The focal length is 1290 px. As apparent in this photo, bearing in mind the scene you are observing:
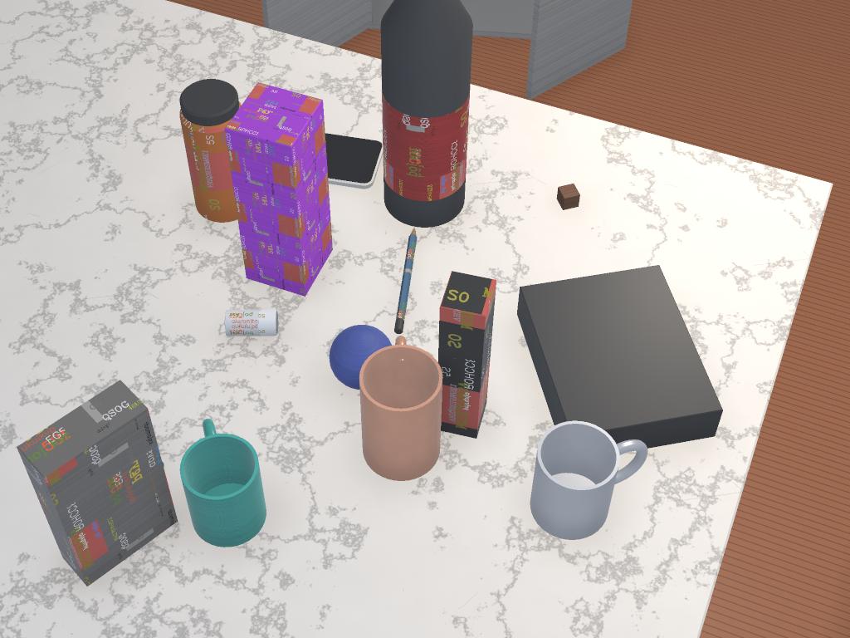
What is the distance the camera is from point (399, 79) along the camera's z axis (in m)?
1.24

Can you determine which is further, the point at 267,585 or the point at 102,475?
the point at 267,585

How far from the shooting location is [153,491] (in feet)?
3.59

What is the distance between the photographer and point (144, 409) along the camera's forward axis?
3.333 feet

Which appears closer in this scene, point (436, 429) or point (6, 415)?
point (436, 429)

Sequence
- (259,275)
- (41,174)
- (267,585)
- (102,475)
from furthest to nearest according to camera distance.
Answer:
1. (41,174)
2. (259,275)
3. (267,585)
4. (102,475)

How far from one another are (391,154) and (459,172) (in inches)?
2.96

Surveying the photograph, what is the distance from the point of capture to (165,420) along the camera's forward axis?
1.22 m

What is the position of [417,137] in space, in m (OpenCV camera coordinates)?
(-0.008, -0.180, 1.284)

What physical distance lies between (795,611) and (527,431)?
2.586 feet

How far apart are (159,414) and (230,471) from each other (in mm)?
112

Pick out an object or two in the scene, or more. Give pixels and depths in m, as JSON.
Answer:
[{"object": "jar", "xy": [209, 145], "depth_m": 1.291}, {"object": "box", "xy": [618, 357], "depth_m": 1.218}]

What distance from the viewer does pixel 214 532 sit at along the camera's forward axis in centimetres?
111.8

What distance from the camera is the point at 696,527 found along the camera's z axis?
45.41 inches

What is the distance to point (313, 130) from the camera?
1.20 m

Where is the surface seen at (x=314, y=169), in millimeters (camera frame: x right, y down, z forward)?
(-106, -143, 1233)

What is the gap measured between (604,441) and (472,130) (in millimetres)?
493

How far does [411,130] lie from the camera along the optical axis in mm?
1278
